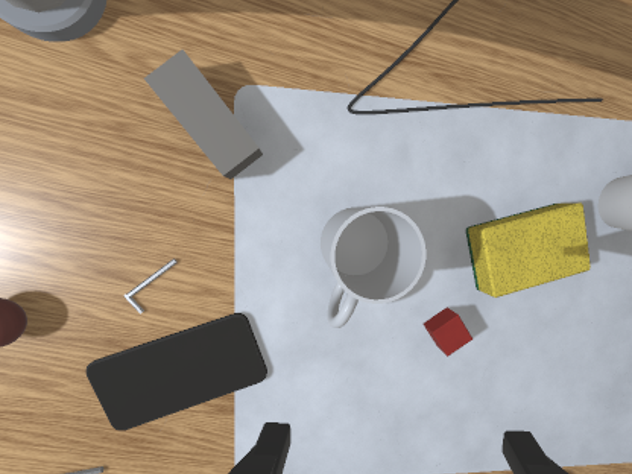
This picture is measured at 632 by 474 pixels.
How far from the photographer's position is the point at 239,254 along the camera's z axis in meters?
0.37

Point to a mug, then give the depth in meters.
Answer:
(371, 257), 0.371 meters

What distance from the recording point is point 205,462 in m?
0.38

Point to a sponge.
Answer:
(529, 248)

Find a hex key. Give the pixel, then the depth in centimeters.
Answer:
(145, 283), 36.4 centimeters

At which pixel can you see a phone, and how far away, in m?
(176,371), 0.365 m

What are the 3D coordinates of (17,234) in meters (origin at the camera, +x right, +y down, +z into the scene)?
(-0.256, 0.001, 0.360)

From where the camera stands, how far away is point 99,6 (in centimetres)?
34.5

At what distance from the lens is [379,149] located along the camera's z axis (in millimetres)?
368

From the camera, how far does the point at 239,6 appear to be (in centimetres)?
35.6

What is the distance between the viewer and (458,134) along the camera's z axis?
37.1 centimetres

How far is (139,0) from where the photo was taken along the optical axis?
0.35 meters

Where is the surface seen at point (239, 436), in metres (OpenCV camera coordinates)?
(-0.076, 0.208, 0.381)

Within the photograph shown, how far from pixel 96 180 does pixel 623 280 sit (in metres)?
0.55

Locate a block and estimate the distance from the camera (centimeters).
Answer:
(447, 331), 35.2 centimeters

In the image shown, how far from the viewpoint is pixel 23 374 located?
1.209 feet

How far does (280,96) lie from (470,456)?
0.43m
